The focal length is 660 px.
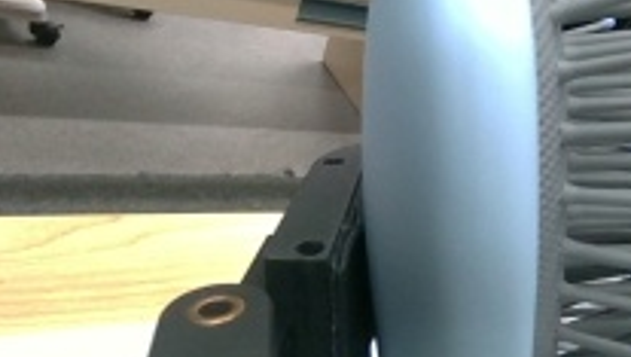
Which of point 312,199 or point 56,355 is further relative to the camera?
point 56,355

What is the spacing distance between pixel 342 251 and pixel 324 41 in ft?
7.255

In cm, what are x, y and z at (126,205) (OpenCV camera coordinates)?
(-34.5, 5.0, 134.2)

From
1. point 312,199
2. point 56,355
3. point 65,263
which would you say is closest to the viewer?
point 312,199

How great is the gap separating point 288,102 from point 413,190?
1.777 metres

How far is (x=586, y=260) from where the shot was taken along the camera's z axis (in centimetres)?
8.2

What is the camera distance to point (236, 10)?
4.492 ft

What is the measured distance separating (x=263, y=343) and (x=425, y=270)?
0.062 ft

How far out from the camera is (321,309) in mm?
83

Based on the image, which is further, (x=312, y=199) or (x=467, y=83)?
(x=312, y=199)

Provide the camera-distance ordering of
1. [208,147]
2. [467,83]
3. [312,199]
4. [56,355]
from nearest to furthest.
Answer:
[467,83] → [312,199] → [56,355] → [208,147]

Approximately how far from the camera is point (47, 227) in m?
0.355

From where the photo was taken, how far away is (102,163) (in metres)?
1.425

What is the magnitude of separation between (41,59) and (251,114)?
493 millimetres

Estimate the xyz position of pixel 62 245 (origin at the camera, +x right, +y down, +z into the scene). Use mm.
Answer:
(-118, 32, 347)

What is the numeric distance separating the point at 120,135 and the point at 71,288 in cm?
123.9

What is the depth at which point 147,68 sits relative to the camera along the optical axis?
5.868 feet

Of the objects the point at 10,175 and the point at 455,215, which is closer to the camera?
the point at 455,215

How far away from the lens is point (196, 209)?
1383 mm

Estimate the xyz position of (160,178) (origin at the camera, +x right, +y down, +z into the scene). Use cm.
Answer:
(-30.5, -0.2, 143.4)

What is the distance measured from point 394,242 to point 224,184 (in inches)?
55.12

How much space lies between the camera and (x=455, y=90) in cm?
7.0

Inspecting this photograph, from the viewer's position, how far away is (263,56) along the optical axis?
204.3 cm
